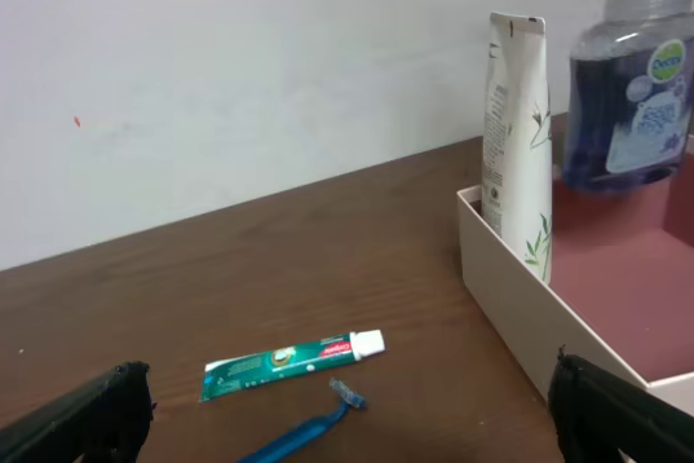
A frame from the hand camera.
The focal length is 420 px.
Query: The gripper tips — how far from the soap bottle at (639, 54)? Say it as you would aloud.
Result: Twenty-five centimetres.
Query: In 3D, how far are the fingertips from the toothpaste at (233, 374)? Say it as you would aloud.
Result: Twenty-five centimetres.
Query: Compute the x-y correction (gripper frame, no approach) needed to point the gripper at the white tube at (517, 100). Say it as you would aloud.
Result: Right by ten centimetres, up by three centimetres.
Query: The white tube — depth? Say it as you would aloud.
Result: Twenty-three centimetres.
